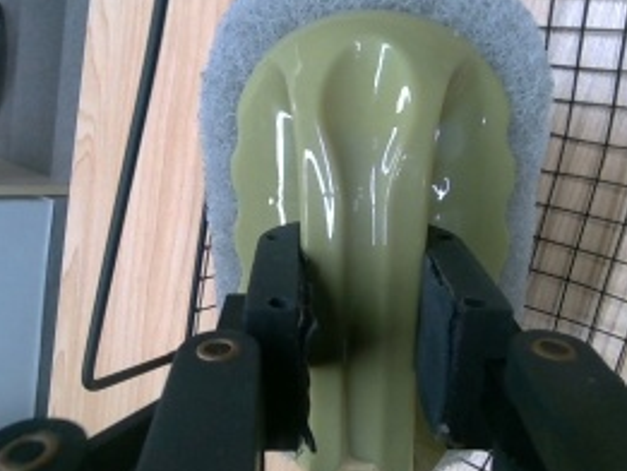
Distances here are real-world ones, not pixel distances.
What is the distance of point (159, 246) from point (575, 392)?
0.970ft

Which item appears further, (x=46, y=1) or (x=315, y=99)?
(x=46, y=1)

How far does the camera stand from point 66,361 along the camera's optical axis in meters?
0.40

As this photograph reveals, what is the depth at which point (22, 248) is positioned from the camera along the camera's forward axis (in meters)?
1.28

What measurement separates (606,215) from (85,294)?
13.19 inches

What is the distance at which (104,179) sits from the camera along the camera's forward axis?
1.161ft

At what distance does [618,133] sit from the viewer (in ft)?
0.62

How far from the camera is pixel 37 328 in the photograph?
4.477 ft

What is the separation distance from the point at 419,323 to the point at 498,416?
0.02 m

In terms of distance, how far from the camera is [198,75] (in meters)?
0.30

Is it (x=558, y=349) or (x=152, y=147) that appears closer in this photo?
(x=558, y=349)

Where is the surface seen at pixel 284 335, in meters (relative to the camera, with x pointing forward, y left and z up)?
(0.076, 0.004, -0.014)

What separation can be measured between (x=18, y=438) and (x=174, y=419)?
18mm

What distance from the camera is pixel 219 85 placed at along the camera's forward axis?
117 mm

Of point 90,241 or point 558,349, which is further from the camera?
point 90,241

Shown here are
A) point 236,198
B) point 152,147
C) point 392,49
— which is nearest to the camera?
point 392,49

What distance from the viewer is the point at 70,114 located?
137.2 cm

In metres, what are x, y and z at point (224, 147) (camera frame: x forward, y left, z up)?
(0.122, 0.021, 0.021)

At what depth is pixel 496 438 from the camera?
0.08 meters

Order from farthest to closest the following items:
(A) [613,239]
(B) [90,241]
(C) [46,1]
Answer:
(C) [46,1] > (B) [90,241] > (A) [613,239]

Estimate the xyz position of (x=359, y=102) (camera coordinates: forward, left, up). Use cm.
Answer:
(8.7, -0.7, 2.2)

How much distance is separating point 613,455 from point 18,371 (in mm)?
1574

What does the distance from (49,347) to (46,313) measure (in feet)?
0.33
